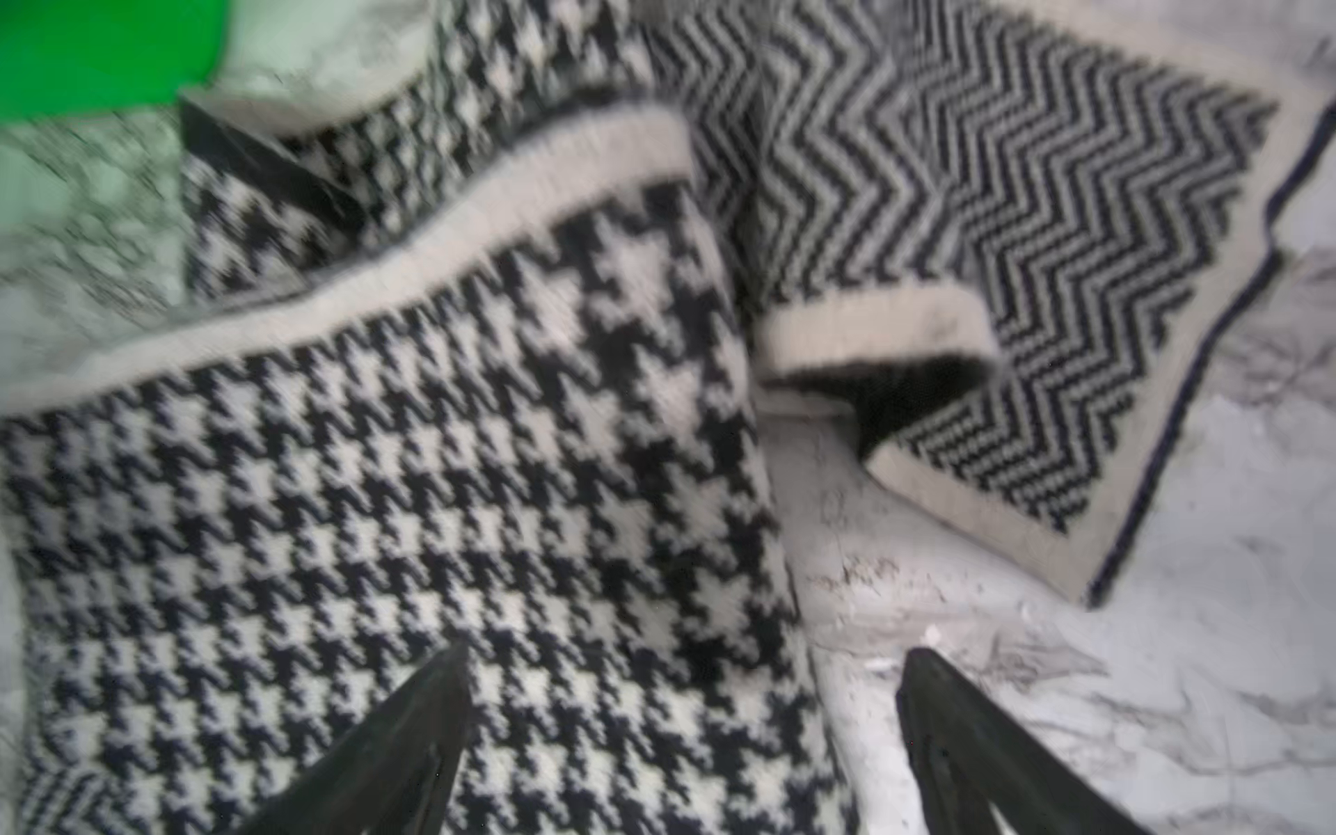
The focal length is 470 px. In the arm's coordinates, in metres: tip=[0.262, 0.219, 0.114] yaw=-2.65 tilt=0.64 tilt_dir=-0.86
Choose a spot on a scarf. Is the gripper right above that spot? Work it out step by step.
Scarf: pixel (362, 506)
Where the gripper would land: (695, 629)
Error right in the picture ~ -0.121 m
Error up in the picture ~ 0.030 m
Picture right, in the arm's axes = (cos(yaw), sin(yaw)) = (cos(-2.65), sin(-2.65)) = (-0.882, -0.472)
Picture up, in the arm's axes = (-sin(yaw), cos(yaw)) = (0.472, -0.882)
Move = error right * picture right + error up * picture up = -0.121 * (-0.882, -0.472) + 0.030 * (0.472, -0.882) = (0.121, 0.031) m
Target = tip + move = (0.262, 0.219) + (0.121, 0.031) = (0.383, 0.250) m
Length of the move = sqrt(0.121**2 + 0.031**2) = 0.125 m
Lined up (within 0.02 m)? 0.125 >= 0.02, so no
